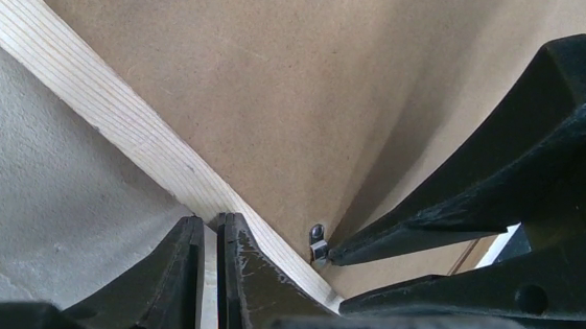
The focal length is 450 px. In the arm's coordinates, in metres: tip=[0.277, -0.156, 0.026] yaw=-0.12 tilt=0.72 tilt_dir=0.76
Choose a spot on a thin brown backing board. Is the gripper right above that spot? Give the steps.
Thin brown backing board: pixel (323, 24)
Spot straight below the gripper: (192, 205)
Offset right in the image: about 0.052 m
Offset up in the image: about 0.063 m
Image right, in the arm's axes = (cos(yaw), sin(yaw)) = (cos(-0.12), sin(-0.12)) = (0.993, -0.120)
Image up, in the arm's axes = (-sin(yaw), cos(yaw)) = (0.120, 0.993)
Move = offset right * image right + offset up * image up = 0.052 * (0.993, -0.120) + 0.063 * (0.120, 0.993) = (0.059, 0.056) m
Goal = tip + move = (0.277, -0.156) + (0.059, 0.056) = (0.336, -0.100) m
Distance to move = sqrt(0.059^2 + 0.056^2) = 0.081 m
Lined up (within 0.02 m)? 0.081 >= 0.02, so no
